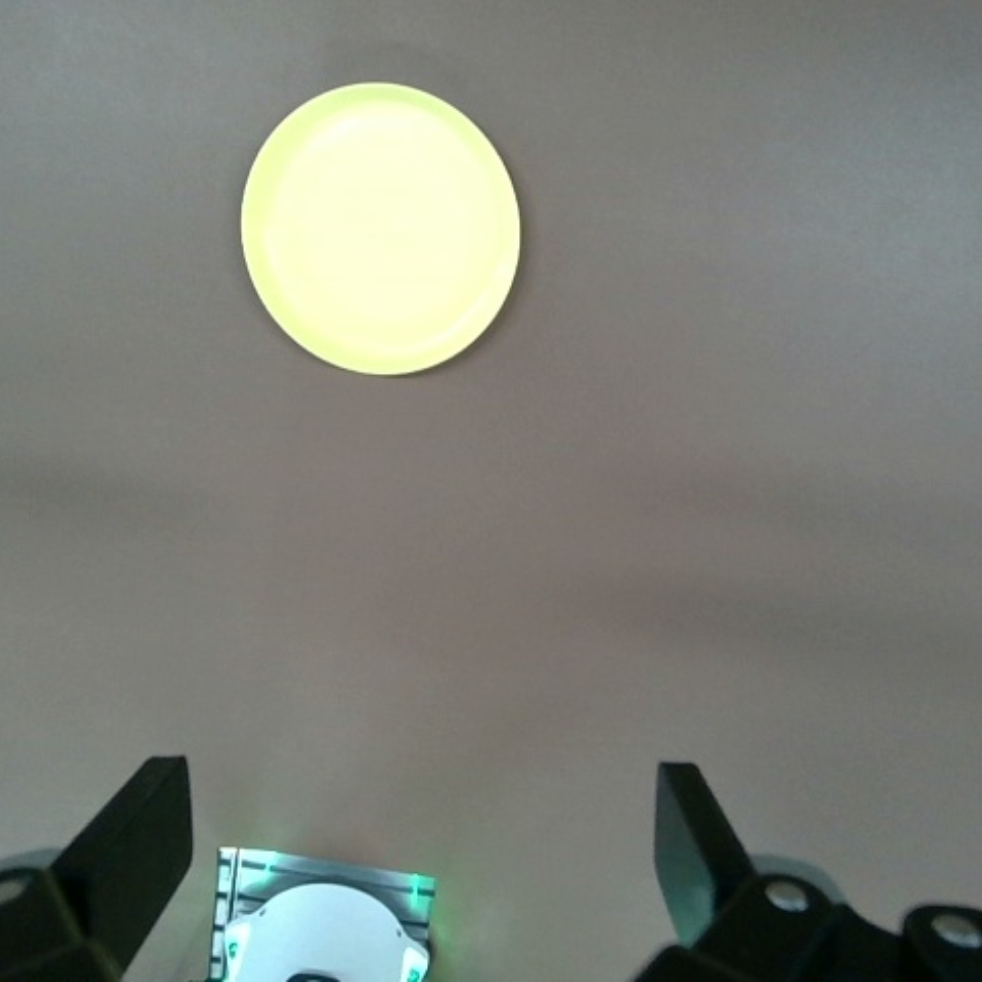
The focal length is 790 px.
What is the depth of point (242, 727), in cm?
66.3
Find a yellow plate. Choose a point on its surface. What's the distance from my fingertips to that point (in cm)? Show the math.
Where the fingertips would meet: at (431, 782), depth ≈ 16.4 cm
Yellow plate: at (381, 213), depth ≈ 53.4 cm
Ahead = object depth - fingertip depth = 53.4 - 16.4 = 37.0 cm
Right of the fingertips ≈ -5.8 cm
Down from the fingertips ≈ -24.9 cm
Distance = √(ahead² + right² + down²) = √(37.0² + (-5.8)² + (-24.9)²) = 45.0 cm
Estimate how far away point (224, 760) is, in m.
0.67
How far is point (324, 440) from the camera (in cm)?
58.7
